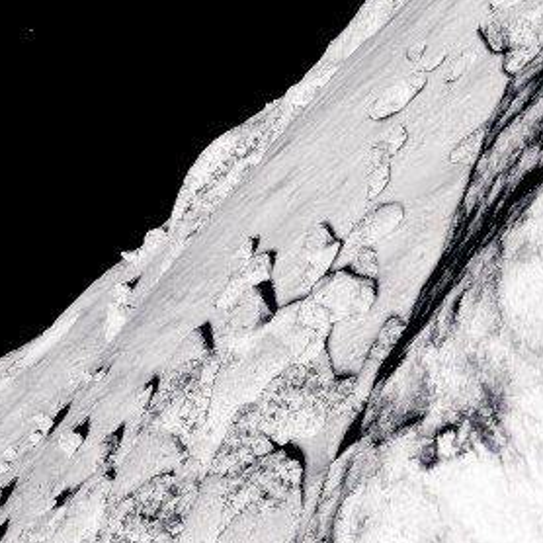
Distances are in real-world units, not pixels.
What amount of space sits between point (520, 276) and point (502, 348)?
54cm

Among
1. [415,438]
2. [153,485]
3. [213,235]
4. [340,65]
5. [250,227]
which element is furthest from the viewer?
[340,65]

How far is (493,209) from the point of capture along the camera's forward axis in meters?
5.44

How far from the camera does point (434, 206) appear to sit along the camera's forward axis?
8432 millimetres

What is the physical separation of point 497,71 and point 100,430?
33.1 feet

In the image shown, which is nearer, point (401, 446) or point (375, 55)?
point (401, 446)

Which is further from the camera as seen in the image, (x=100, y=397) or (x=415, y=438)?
(x=100, y=397)

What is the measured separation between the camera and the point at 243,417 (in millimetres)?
8372

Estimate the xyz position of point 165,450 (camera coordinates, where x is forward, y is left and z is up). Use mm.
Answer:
(9423, 1408, -2461)

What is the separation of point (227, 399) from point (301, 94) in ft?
47.0

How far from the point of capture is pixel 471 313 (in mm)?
4775

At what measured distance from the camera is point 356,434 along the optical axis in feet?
20.3

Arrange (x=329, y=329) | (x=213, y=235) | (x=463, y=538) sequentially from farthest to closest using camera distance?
(x=213, y=235) → (x=329, y=329) → (x=463, y=538)

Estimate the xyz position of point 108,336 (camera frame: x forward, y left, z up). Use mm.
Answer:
(34649, 8151, -3180)

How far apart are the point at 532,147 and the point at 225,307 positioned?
704 cm

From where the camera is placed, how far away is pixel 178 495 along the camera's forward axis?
8.58 m

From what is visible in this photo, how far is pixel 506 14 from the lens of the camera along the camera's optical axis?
9.16m

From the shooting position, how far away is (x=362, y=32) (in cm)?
1942

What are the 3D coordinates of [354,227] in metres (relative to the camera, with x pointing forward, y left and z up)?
(9.45, -1.32, 0.71)

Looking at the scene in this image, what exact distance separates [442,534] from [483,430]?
734mm

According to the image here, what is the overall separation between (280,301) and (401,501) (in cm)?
574

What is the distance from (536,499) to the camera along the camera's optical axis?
394 centimetres

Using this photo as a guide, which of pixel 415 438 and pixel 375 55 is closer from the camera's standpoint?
pixel 415 438
